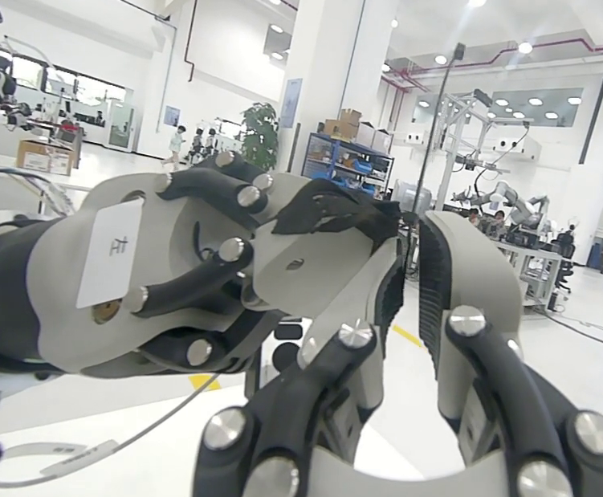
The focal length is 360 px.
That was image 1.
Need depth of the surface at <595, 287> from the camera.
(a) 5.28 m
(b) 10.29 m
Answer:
(a) 5.28 m
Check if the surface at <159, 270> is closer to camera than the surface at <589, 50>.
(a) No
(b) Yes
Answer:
(b) Yes
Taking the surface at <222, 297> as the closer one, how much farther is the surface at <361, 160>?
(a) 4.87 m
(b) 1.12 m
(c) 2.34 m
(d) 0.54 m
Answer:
(a) 4.87 m
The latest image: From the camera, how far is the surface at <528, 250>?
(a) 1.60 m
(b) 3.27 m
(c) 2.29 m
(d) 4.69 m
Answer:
(b) 3.27 m
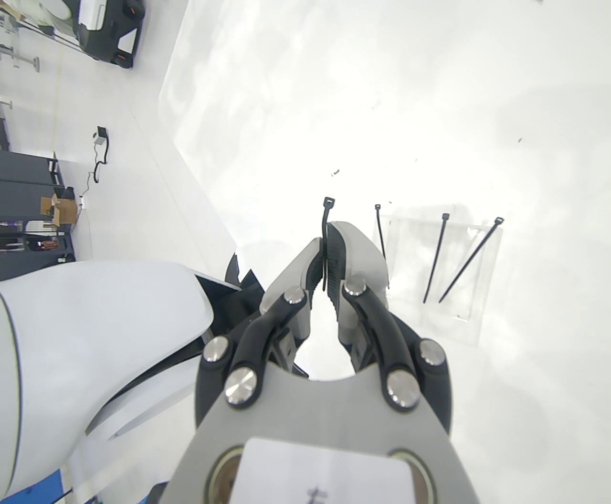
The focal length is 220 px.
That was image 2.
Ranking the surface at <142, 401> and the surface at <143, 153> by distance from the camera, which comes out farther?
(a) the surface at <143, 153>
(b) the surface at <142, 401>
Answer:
(a) the surface at <143, 153>
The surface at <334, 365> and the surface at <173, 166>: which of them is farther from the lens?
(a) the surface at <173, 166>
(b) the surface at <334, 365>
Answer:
(a) the surface at <173, 166>
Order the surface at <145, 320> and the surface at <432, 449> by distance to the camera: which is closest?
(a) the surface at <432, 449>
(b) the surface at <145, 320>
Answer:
(a) the surface at <432, 449>
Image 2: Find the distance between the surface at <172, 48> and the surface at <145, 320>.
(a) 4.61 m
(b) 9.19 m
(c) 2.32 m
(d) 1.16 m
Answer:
(c) 2.32 m
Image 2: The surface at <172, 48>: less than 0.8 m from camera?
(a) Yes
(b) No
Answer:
(b) No
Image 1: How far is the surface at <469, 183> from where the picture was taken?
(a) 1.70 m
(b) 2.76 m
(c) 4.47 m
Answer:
(c) 4.47 m
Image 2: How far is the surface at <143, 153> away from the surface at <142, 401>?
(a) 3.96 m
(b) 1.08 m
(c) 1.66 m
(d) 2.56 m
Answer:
(d) 2.56 m
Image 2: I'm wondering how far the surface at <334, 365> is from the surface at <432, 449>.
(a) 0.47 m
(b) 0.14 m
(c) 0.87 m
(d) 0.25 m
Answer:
(d) 0.25 m
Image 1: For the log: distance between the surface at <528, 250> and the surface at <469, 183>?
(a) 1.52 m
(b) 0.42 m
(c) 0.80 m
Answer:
(a) 1.52 m
